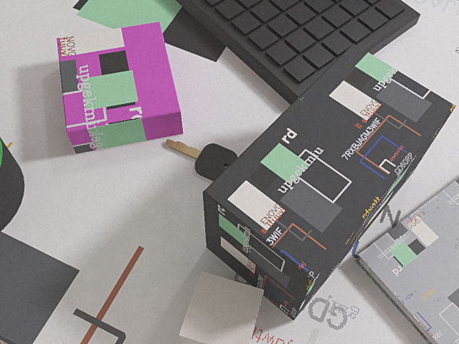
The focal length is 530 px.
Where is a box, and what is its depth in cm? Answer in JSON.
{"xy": [320, 177], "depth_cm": 26.0}
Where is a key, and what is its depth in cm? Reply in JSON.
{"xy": [206, 158], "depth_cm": 34.9}
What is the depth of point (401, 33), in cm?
40.5
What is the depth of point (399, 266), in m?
0.306
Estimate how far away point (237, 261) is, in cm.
29.7
